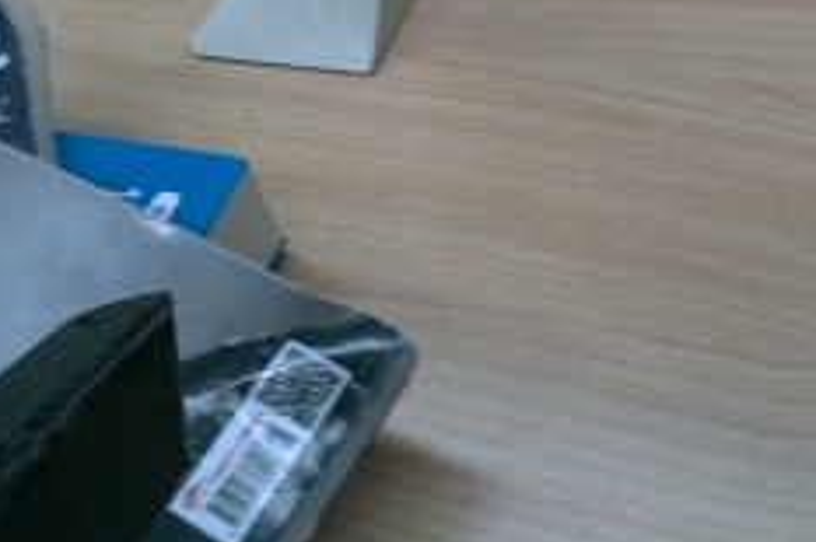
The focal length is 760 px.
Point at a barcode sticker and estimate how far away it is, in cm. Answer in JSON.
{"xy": [218, 501], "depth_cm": 13.7}
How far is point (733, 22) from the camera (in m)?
0.26
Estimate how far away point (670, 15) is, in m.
0.26
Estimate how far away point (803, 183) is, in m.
0.21
